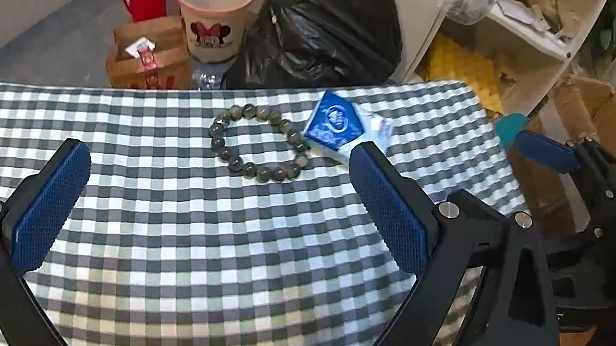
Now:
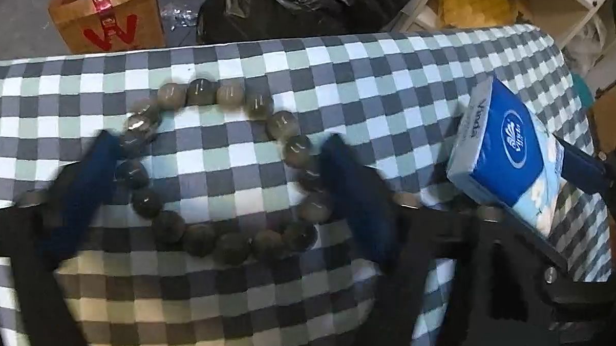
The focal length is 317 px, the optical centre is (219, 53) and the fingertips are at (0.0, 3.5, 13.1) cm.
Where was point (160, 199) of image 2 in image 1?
[231, 154]
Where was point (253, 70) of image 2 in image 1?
[273, 102]
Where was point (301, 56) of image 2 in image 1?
[296, 96]
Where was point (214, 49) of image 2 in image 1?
[254, 91]
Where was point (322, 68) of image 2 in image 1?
[306, 103]
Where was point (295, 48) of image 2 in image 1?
[293, 93]
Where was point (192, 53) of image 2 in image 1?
[244, 93]
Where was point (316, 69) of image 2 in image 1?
[303, 103]
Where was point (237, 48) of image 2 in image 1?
[265, 92]
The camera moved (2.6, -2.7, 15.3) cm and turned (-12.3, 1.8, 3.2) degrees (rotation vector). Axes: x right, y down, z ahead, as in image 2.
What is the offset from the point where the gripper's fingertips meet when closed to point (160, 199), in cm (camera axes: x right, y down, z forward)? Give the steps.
Same point in image 1: (231, 154)
Lens distortion: noticeable, but triangulation still works here
With the camera's turn undone = (231, 154) rotated by (12.3, -1.8, -3.2) degrees = (224, 82)
Shift in y = 82 - 199 = -117 px
Pixels from centre = 82 - 53 = 29 px
Depth = (focal length * move down - pixels from centre * move ahead) / shift = (317 * (-2.7) - 29 * 15.3) / (-117) = (-855.9 - 443.7) / (-117) = -1299.6 / (-117) = 11.1 cm
Right of the camera ≈ -2.3 cm
Down from the camera ≈ 5.6 cm
Offset = (right, down, depth) - fingertips = (-2.3, 5.6, 11.1) - (0.0, 3.5, 13.1) = (-2.3, 2.1, -2.0) cm
Between the fingers? maybe
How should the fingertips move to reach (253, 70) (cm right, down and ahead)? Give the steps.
Same point in image 1: (273, 102)
Lens distortion: small
With the camera's turn undone = (273, 102) rotated by (12.3, -1.8, -3.2) degrees = (263, 31)
Shift in y = 31 - 70 = -39 px
Pixels from centre = 31 - 53 = -22 px
Depth = (focal length * move down - pixels from centre * move ahead) / shift = (317 * (-2.7) - (-22) * 15.3) / (-39) = (-855.9 - (-336.6)) / (-39) = -519.3 / (-39) = 13.3 cm
Right of the camera = (x - centre x) * depth / focal length = (253 - 219) * 13.3 / 317 = 1.4 cm
Down from the camera = (y - centre y) * depth / focal length = (70 - 53) * 13.3 / 317 = 0.7 cm
Offset = (right, down, depth) - fingertips = (1.4, 0.7, 13.3) - (0.0, 3.5, 13.1) = (1.4, -2.8, 0.2) cm
Between the fingers? no
